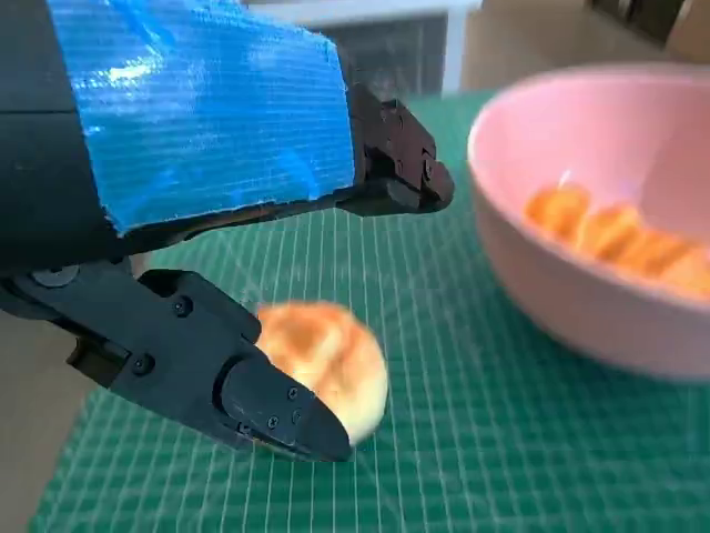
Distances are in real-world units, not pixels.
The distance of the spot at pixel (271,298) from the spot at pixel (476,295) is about 12.9 cm.
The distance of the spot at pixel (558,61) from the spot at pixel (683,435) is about 232.6 cm.
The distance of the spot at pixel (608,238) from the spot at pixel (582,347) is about 6.0 cm.
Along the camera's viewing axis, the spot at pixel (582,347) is 18.6 cm out.
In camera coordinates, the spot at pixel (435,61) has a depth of 130.3 cm.
